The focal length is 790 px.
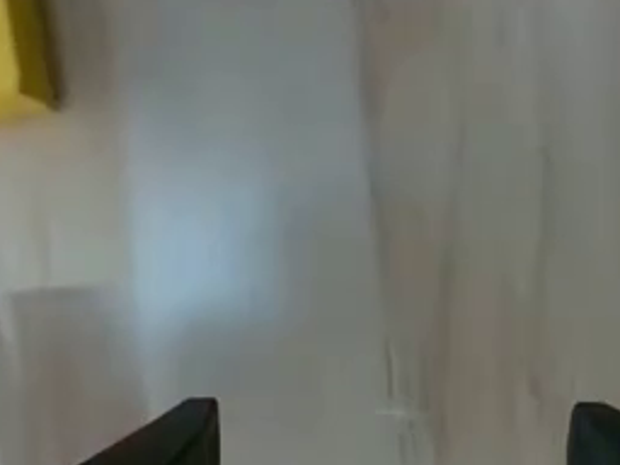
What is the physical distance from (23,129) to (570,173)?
3.88 inches

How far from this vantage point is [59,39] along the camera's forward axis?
0.473 ft

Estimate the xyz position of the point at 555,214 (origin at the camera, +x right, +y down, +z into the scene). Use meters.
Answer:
(0.044, -0.003, 0.140)

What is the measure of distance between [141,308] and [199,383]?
17 millimetres

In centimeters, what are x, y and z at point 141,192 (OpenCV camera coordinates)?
(-3.0, -0.7, 14.3)

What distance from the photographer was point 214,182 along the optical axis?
5.61 inches

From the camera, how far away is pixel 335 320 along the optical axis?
0.462ft

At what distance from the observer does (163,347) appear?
0.465ft

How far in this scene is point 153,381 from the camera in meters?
0.141

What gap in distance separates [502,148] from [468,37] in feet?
0.068

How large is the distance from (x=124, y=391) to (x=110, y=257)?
0.024 metres

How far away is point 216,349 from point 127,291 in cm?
1.9

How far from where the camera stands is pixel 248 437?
0.461 ft

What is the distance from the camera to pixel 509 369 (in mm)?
139

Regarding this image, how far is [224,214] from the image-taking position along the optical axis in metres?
0.142

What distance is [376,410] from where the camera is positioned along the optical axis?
0.140 meters

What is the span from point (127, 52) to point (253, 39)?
0.023 m

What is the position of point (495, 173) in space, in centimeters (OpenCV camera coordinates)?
(3.3, -1.0, 14.1)
